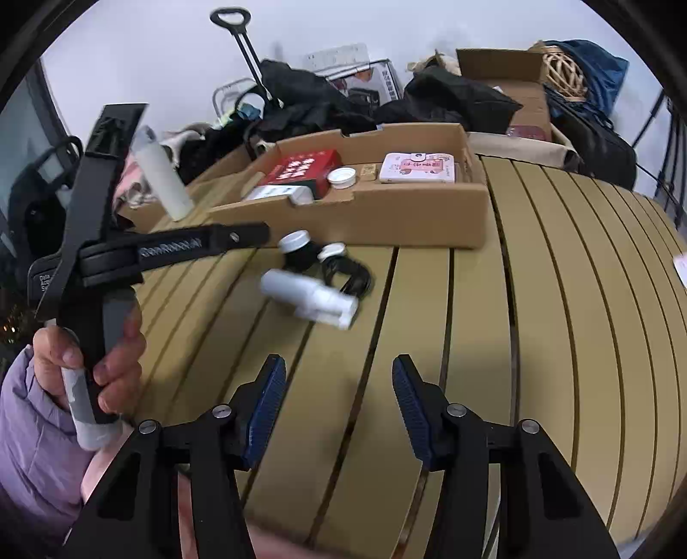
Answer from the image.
Q: how far away is the surface at x=356, y=139 from the camera in this shot
Tell me briefly.
A: The surface at x=356, y=139 is at a depth of 37.0 cm.
Q: How far does the camera sit from the surface at x=527, y=363? Answer in a sentence.
A: The surface at x=527, y=363 has a depth from the camera of 16.0 cm.
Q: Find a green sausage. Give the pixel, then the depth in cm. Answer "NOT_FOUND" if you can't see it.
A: NOT_FOUND
Q: Give the pixel coordinates of the slatted tan table. Answer "NOT_FOUND" if you can't see it.
A: x=558, y=301
